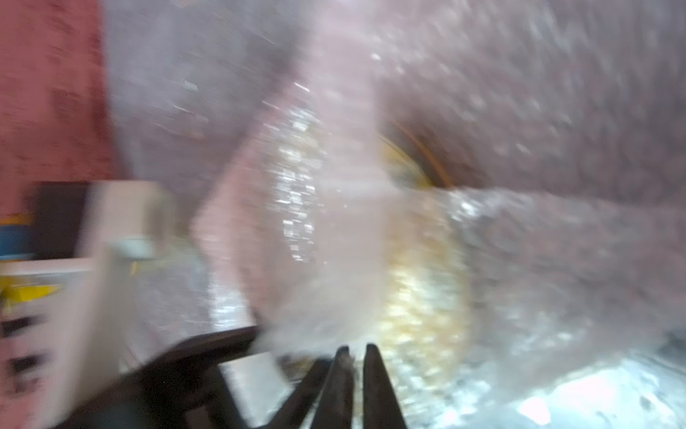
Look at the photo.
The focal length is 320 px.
How far into the scene is point x=512, y=65, counting from the camera?
106 millimeters
When you look at this photo, can you tell me which of the two, point x=484, y=389 or point x=666, y=34, is positioned farther away from the camera that took it?
point x=484, y=389
I need the depth offset of point x=359, y=409 relative to point x=606, y=39, please.
44 millimeters
depth from camera for point x=87, y=9
418 millimeters
How far is point x=223, y=410 from where the picture was taken?
137 millimeters
